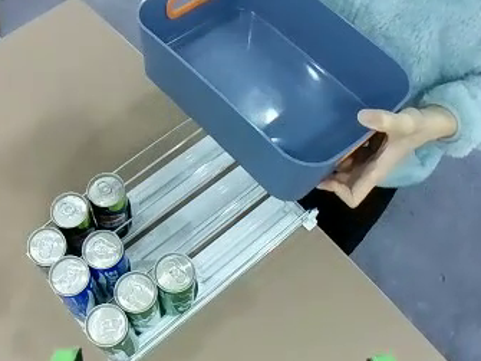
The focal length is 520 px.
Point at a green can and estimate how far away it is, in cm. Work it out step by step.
Position in the image: (174, 272)
Edges: (158, 287), (196, 279)
Apparent size = √((196 - 158)² + (287 - 279)²) = 39 px
Physical size ≈ 4.7 cm
Depth = focal length · physical size / apparent size = 520 · 4.7 / 39 = 62.7 cm
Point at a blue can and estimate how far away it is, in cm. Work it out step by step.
Position in the image: (104, 249)
Edges: (91, 270), (126, 256)
Apparent size = √((126 - 91)² + (270 - 256)²) = 38 px
Physical size ≈ 4.6 cm
Depth = focal length · physical size / apparent size = 520 · 4.6 / 38 = 62.9 cm
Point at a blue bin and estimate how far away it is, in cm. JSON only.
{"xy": [272, 71], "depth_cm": 64.1}
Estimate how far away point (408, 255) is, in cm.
178.5
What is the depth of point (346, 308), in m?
0.75
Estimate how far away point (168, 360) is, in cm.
71.2
